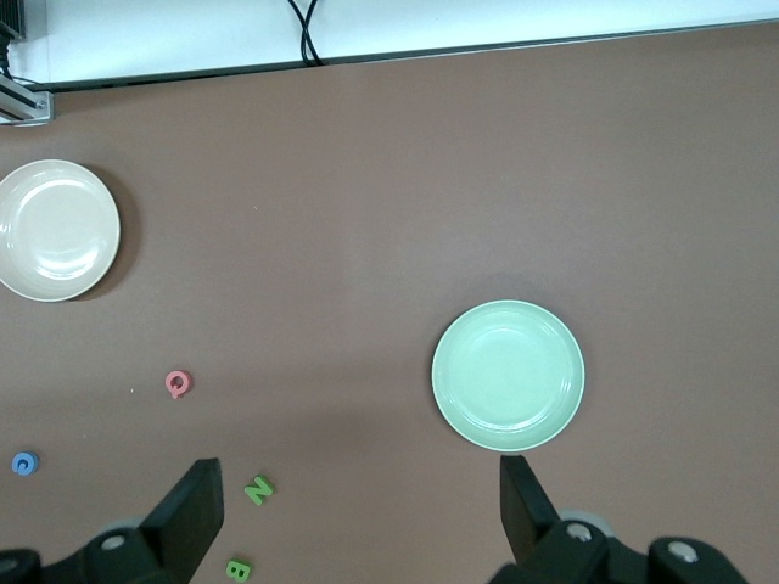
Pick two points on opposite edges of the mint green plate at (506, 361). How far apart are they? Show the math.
Real size ≈ 19.6 cm
Edge pixels: (432, 375), (583, 375)
Apparent size = 583 − 432 = 151 px
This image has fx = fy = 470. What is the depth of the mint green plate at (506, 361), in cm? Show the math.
Depth = focal length × real size ÷ apparent size = 470 × 19.6 ÷ 151 = 61.0 cm
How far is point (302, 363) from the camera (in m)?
0.652
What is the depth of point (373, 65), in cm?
65.6
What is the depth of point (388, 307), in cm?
64.8
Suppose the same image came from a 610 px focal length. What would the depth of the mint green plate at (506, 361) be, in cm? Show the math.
Depth = focal length × real size ÷ apparent size = 610 × 19.6 ÷ 151 = 79.2 cm
